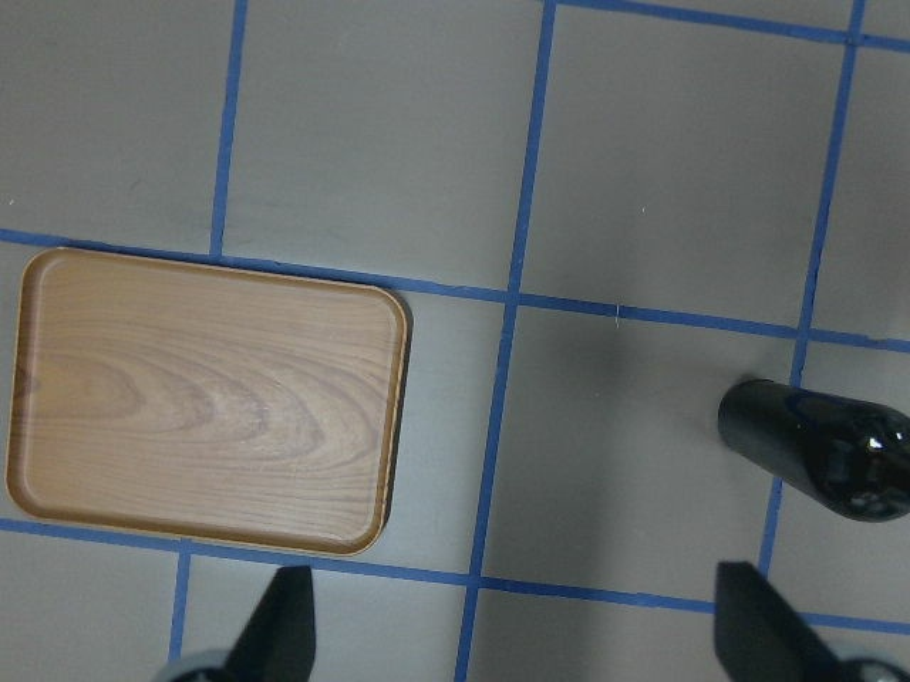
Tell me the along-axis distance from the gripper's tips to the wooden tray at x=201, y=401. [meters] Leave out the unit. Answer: 0.377
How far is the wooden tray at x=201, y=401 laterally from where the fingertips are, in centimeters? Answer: left 22.3
